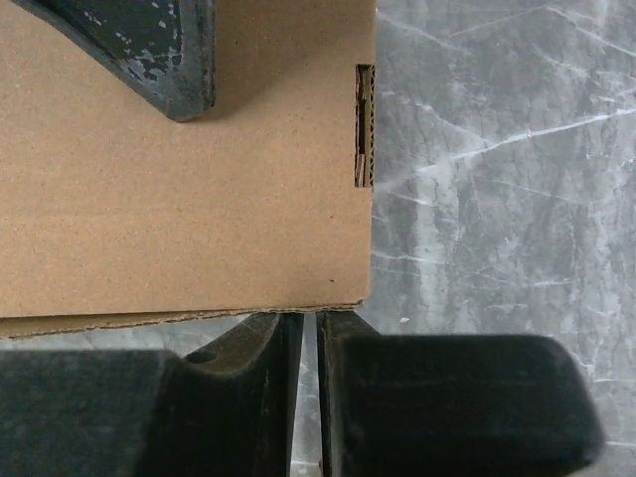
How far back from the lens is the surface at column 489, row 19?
14.8 cm.
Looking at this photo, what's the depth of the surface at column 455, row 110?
15.2 cm.
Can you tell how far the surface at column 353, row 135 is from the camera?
9.7 cm.
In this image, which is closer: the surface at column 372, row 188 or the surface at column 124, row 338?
The surface at column 372, row 188.
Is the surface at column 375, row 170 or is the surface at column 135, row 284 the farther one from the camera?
The surface at column 375, row 170.
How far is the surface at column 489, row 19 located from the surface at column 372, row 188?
9.8 cm.
